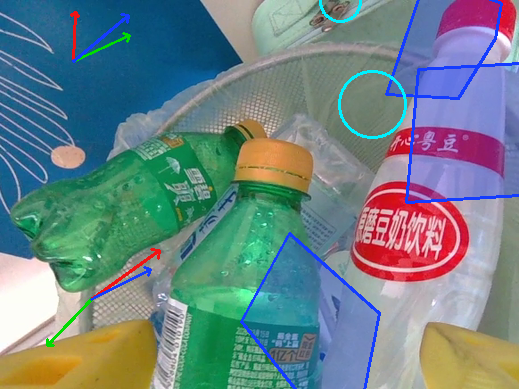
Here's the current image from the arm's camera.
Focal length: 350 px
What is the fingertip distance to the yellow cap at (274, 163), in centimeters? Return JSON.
{"answer_cm": 6.0}
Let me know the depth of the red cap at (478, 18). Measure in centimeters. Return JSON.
{"answer_cm": 14.2}
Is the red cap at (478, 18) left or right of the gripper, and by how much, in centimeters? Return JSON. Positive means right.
{"right_cm": 7.8}
